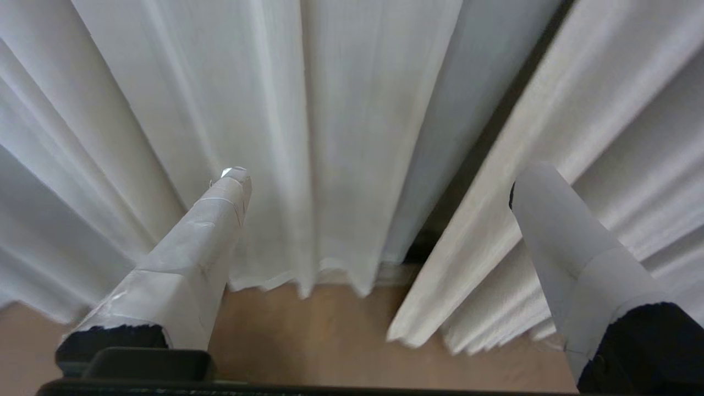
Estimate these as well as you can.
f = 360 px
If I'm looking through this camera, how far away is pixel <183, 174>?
679 mm
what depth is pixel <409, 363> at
1015 mm
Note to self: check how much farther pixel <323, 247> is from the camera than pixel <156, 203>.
237 mm
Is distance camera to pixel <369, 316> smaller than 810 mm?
No
